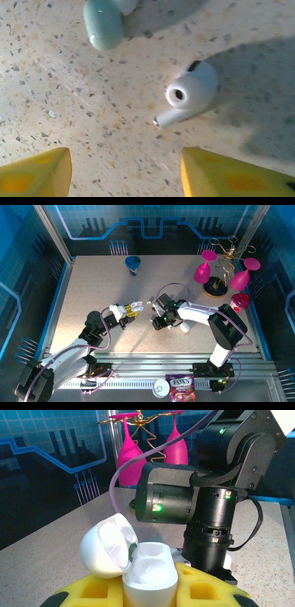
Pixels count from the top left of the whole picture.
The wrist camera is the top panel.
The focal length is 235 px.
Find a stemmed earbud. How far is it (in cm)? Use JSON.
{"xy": [187, 97], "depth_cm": 8.8}
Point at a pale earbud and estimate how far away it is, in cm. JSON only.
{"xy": [106, 19], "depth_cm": 8.7}
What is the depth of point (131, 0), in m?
0.09
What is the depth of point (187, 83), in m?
0.09
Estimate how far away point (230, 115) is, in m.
0.09
